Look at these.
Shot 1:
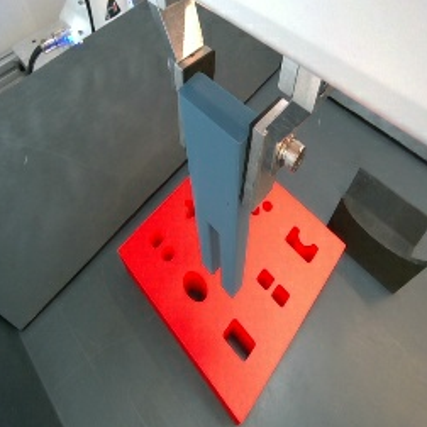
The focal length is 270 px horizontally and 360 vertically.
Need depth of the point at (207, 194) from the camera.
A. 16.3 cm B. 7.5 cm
A
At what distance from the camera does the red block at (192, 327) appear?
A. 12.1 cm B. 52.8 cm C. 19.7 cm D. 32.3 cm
D
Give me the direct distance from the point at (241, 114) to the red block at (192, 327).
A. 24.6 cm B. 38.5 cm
A
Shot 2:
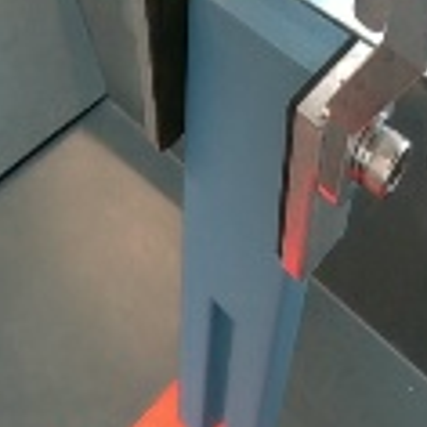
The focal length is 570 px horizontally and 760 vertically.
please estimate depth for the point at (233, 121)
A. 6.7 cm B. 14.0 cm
B
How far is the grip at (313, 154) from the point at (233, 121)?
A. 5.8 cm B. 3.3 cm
B
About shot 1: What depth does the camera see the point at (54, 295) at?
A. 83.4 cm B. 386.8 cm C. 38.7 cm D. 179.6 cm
C
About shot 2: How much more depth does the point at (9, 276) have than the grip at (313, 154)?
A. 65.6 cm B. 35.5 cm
B
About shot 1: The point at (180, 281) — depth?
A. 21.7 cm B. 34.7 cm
B
